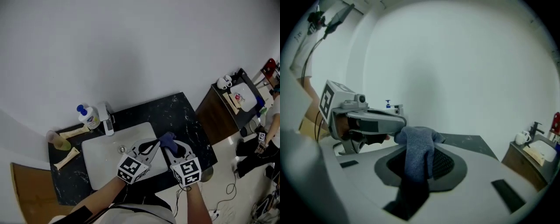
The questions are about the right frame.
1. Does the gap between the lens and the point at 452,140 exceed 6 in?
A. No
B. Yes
B
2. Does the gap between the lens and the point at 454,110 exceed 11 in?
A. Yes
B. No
A
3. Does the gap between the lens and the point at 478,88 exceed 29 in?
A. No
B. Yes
A
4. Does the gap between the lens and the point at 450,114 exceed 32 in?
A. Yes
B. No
B
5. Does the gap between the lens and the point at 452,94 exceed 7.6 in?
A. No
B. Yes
B
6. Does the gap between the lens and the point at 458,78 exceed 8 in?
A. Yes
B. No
A
